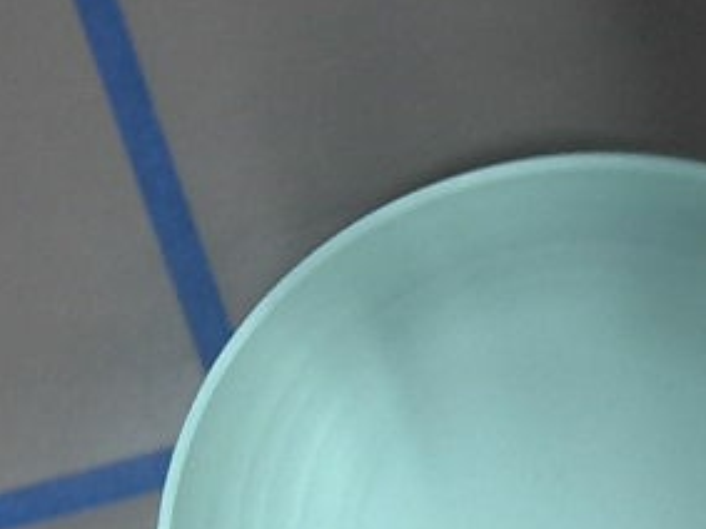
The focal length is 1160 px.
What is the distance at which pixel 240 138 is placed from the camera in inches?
11.07

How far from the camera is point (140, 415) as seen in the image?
0.286m

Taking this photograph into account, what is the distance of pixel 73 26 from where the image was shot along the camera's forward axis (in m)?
0.286

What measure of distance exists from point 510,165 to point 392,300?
4.3cm

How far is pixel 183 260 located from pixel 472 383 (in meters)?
0.075

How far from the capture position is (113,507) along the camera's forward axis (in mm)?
287

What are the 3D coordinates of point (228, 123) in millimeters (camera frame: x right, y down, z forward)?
(-29, -33, 282)

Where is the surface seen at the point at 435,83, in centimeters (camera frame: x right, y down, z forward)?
(1.9, -4.2, 27.5)

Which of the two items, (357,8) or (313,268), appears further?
(357,8)

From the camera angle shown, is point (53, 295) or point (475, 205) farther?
point (53, 295)

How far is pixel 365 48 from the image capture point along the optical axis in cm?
27.7

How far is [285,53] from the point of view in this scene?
0.280m

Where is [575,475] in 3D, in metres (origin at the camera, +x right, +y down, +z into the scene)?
(0.052, 0.050, 0.268)

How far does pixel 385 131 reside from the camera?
27.7 centimetres

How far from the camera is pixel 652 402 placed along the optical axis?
26.5cm

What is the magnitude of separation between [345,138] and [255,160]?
0.022 m

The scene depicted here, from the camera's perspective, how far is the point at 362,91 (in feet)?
0.910

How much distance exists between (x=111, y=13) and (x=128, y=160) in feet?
0.111

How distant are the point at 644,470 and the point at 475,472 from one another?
0.040 m

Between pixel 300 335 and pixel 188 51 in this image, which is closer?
pixel 300 335

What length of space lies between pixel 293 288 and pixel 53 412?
77mm
